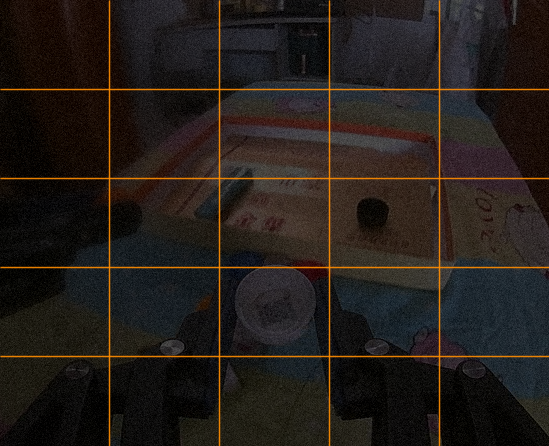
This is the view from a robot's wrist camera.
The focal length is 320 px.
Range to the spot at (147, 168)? The depth is 400 mm.
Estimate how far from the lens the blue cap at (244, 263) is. 250 mm or so.
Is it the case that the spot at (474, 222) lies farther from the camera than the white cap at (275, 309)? Yes
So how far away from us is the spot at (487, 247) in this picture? About 254 mm.
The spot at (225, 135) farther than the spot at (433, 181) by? 139 mm, approximately.
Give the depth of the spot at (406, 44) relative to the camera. Somewhere near 1742 mm.
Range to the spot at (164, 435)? 52 mm from the camera.
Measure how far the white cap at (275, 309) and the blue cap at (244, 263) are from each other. 133 mm or so.
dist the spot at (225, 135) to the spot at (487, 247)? About 371 mm apart.
